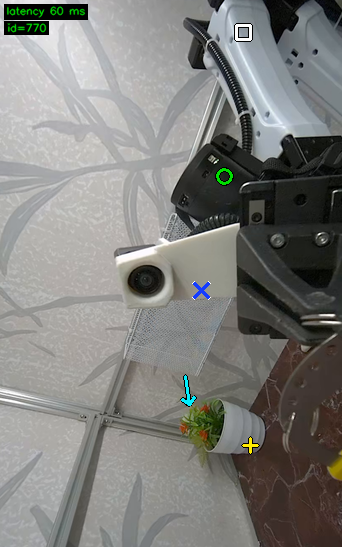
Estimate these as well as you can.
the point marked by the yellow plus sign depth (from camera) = 62 centimetres
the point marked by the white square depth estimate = 34 centimetres
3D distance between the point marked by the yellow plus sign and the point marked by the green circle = 64 centimetres
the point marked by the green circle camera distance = 24 centimetres
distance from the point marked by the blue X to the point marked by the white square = 30 centimetres
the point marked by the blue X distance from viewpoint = 19 centimetres
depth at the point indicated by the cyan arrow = 79 centimetres
